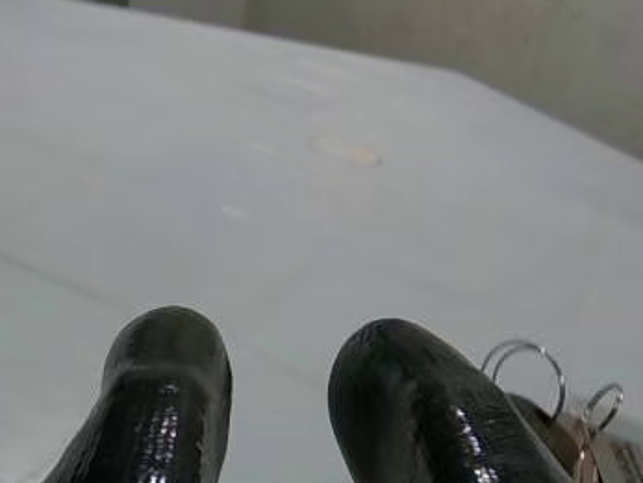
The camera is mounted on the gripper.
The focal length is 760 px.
1. how far away is the spot at (34, 295) from the camera in this shot
A rough figure will do.
0.24 m
2. Verify: the spot at (217, 348) has smaller depth from the camera than the spot at (232, 152).
yep
3. Is the spot at (284, 134) at a shallower depth than the spot at (443, 304)?
nope
4. Can you measure the spot at (284, 134) to the spot at (34, 295)? A rough figure will do.
0.29 m
5. What's the distance between the spot at (217, 348) and the spot at (538, 76)? A rough figure will do.
0.98 m
